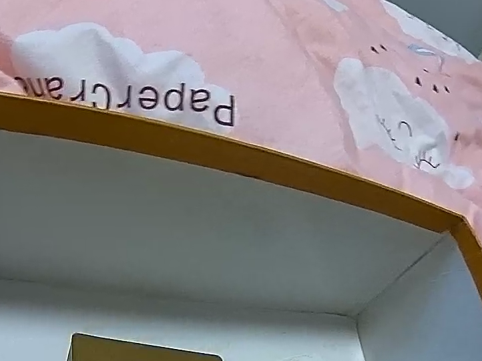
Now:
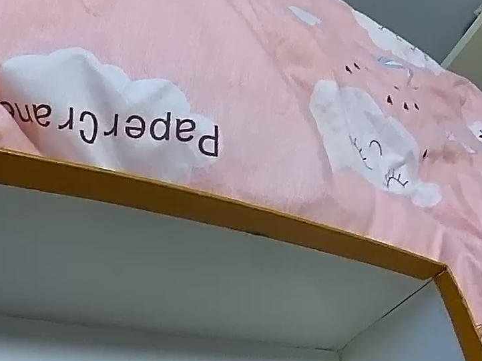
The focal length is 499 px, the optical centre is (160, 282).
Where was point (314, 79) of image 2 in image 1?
[338, 56]
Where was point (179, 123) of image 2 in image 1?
[194, 94]
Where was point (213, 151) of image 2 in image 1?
[228, 121]
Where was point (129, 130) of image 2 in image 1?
[143, 101]
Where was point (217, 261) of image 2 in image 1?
[223, 217]
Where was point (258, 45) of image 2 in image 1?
[276, 20]
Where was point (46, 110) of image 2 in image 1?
[58, 83]
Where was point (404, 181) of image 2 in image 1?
[435, 164]
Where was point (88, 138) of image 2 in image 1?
hidden
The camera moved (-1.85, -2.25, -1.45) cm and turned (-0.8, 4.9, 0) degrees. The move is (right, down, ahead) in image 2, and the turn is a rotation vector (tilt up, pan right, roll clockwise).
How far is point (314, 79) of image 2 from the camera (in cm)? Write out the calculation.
In image 1: (338, 56)
Lens distortion: too large to triangulate
Depth ≈ 47.0 cm
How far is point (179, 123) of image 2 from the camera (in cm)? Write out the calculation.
In image 1: (194, 94)
Lens distortion: too large to triangulate
Depth ≈ 34.4 cm
